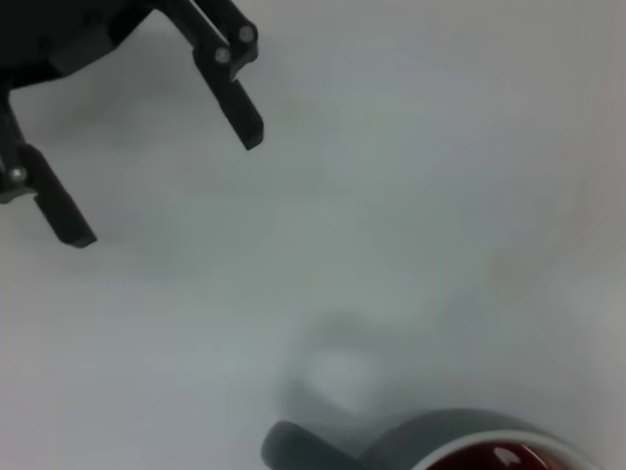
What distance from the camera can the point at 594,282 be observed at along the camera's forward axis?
33.3 centimetres

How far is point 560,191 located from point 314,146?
0.342 ft

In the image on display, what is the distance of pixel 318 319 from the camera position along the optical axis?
0.33m

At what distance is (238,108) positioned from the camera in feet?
0.85

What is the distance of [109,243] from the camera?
1.080 ft

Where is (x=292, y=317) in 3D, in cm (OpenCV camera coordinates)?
(-0.8, 3.3, 32.6)

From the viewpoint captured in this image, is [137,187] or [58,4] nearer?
[58,4]

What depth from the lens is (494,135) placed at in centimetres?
34.6

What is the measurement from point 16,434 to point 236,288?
100 mm

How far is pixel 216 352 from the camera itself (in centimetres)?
32.1

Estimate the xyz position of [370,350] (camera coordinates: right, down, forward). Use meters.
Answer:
(0.023, 0.046, 0.324)

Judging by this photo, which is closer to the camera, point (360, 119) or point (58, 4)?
point (58, 4)

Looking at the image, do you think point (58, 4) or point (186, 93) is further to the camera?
point (186, 93)

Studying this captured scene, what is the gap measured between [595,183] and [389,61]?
100mm

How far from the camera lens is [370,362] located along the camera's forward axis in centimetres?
32.3

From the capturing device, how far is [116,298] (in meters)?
0.32

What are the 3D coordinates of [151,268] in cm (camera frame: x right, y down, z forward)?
(-6.5, 1.4, 32.8)

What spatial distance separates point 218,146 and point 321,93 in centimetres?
4.9

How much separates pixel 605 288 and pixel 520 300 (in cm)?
3.5

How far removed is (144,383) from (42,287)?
56 mm

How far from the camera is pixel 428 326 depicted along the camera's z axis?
1.072 ft
